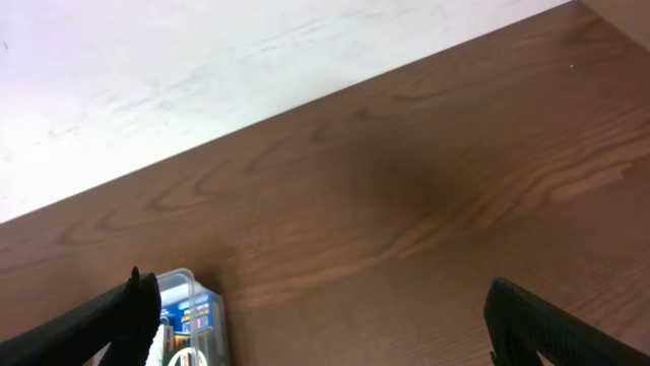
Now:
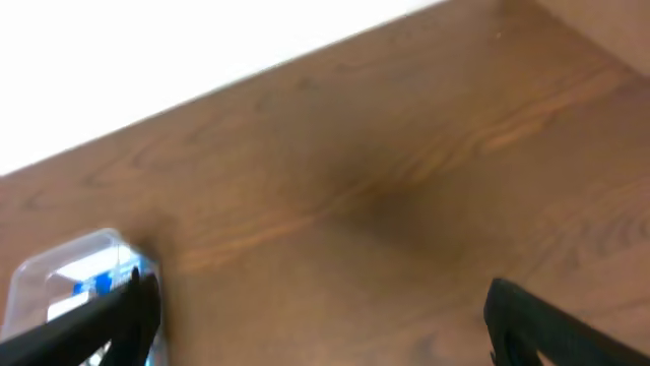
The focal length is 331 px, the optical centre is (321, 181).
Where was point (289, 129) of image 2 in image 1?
[348, 163]
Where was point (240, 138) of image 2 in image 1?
[298, 170]
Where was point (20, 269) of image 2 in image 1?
hidden
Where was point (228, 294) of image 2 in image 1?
[290, 333]
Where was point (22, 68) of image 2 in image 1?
[100, 103]
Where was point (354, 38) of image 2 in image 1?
[413, 65]
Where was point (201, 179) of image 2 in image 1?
[261, 211]
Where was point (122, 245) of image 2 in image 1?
[194, 284]
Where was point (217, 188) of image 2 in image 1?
[277, 221]
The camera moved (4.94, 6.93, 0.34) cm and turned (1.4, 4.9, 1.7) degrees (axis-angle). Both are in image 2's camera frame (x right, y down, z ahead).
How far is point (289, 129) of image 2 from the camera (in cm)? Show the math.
In image 1: (348, 163)
Lens distortion: small
With the camera's turn undone = (348, 163) rotated by (-1.4, -4.9, -1.7) degrees = (319, 171)
Disparity in y = 171 - 129 = 42 px
Pixels from centre = 171 - 181 = -10 px
Depth = (focal length * move down - pixels from centre * move ahead) / disparity = (331 * 6.93 - (-10) * 0.34) / 42 = (2293.83 - (-3.4)) / 42 = 2297.23 / 42 = 54.7 cm
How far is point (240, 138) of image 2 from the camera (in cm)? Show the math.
In image 1: (298, 170)
Lens distortion: small
With the camera's turn undone = (298, 170) rotated by (-1.4, -4.9, -1.7) degrees = (269, 179)
Disparity in y = 179 - 138 = 41 px
Pixels from centre = 179 - 181 = -2 px
Depth = (focal length * move down - pixels from centre * move ahead) / disparity = (331 * 6.93 - (-2) * 0.34) / 41 = (2293.83 - (-0.68)) / 41 = 2294.51 / 41 = 56.0 cm
